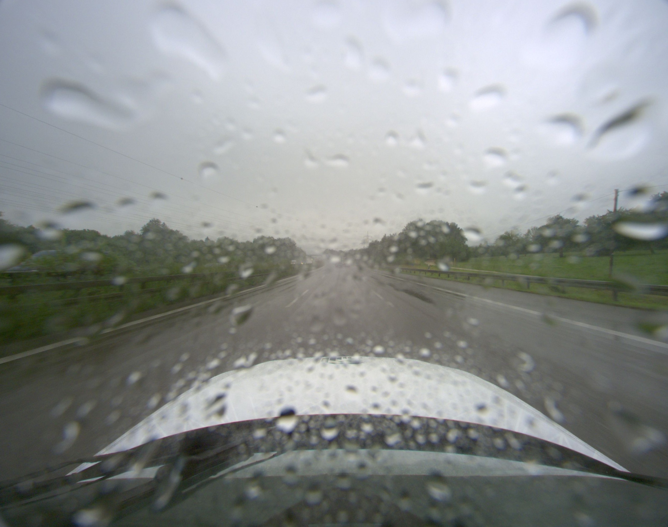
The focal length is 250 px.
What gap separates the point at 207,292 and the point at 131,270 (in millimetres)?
3053

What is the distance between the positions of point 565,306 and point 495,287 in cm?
661

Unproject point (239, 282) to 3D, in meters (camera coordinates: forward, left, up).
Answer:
(16.24, 6.47, -1.30)

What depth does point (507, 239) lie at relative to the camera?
69267 millimetres

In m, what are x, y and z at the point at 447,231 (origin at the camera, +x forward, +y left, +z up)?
(77.85, -33.89, 9.43)

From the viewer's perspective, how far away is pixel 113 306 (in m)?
7.33

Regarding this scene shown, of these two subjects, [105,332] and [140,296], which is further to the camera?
[140,296]

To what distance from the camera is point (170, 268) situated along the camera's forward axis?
41.6ft

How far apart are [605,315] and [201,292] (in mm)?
14419

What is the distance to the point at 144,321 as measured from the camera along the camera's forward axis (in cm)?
695

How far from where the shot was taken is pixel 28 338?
205 inches

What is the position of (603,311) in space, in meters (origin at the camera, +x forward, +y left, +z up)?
(7.21, -7.66, -1.41)

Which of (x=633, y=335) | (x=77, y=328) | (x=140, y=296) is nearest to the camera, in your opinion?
(x=633, y=335)

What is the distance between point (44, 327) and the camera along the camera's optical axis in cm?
541

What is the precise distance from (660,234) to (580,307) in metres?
69.6

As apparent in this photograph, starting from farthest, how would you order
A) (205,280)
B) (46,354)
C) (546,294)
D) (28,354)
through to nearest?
(205,280) > (546,294) > (46,354) > (28,354)

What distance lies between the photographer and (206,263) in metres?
16.3

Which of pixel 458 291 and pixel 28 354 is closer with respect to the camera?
pixel 28 354

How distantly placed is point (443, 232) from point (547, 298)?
7380cm

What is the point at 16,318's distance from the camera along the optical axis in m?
5.02

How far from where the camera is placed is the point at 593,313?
7.06 metres

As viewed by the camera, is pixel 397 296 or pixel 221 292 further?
pixel 221 292

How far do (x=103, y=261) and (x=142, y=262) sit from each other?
5.48 ft
